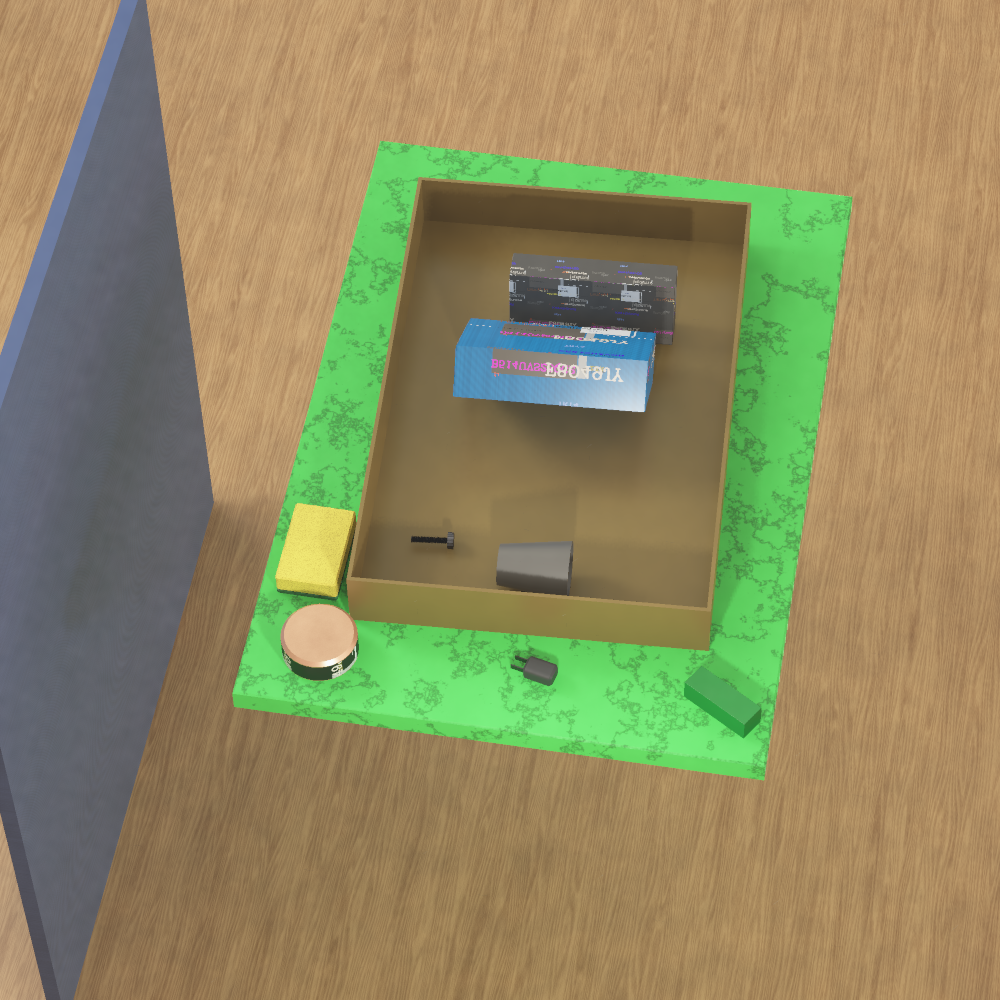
Of the two, the point at 458,39 and the can at 319,642, which one is farther back?
Answer: The point at 458,39, by depth.
Find the depth of the box at 594,294. Use centimeters.
Answer: Roughly 402 centimeters.
Tell me the distance between the camera and the point at 569,332. Use centimeters.
Answer: I'd estimate 400 centimeters.
What's the 3D distance the box at 594,294 to the cup at 536,567 (centimeters)?
Answer: 39 centimeters or so.
How far away from the viewer does the bolt at 436,540 sit (centimeters)?
Answer: The bolt at 436,540 sits about 389 centimeters away.
Quick check: how far is the point at 478,472 from the bolt at 436,540 (centimeters)?
Answer: About 12 centimeters.
